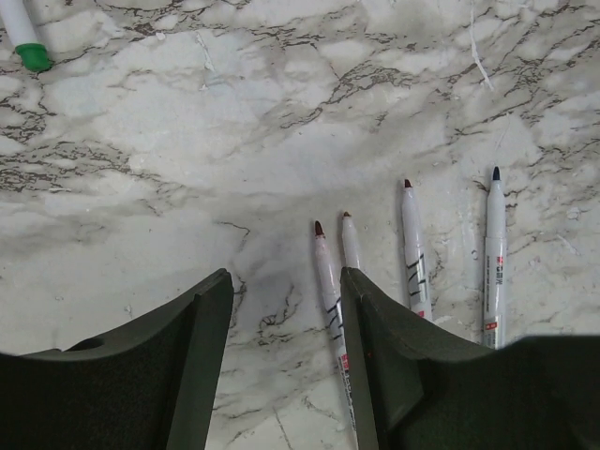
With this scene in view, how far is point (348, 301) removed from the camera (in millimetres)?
125

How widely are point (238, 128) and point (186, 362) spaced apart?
0.371ft

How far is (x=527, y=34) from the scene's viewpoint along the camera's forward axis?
0.179 m

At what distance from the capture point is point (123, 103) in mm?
160

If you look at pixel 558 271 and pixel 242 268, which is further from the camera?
pixel 558 271

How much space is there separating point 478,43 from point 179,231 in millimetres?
170

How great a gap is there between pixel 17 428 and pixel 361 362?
77 mm

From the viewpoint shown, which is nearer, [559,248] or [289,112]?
[289,112]

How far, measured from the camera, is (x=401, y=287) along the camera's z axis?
0.192 meters

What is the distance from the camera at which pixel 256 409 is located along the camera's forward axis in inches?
7.56

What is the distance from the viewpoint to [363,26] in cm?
16.8

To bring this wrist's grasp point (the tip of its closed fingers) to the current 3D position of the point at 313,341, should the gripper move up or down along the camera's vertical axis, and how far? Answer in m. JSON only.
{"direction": "down", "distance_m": 0.039}

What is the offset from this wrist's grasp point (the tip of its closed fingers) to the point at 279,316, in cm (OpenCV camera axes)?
(-0.5, 2.5, 3.6)

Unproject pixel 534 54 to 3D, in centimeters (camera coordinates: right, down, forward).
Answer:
(11.6, -8.7, 18.2)

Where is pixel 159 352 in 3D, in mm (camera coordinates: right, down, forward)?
(-28, 24, 72)

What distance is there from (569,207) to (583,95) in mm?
59

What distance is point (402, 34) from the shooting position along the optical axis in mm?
171

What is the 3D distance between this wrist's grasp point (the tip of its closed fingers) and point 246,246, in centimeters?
3.7

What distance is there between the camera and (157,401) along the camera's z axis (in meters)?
0.070

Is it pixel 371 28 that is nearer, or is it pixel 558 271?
pixel 371 28

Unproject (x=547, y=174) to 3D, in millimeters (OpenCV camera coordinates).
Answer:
(130, -29, 193)

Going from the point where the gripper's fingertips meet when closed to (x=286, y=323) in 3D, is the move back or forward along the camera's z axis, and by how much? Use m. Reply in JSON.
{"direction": "forward", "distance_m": 0.038}

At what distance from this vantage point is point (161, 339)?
0.255 feet

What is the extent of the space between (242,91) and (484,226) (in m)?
0.140

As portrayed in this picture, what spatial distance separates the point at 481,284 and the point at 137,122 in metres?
0.191
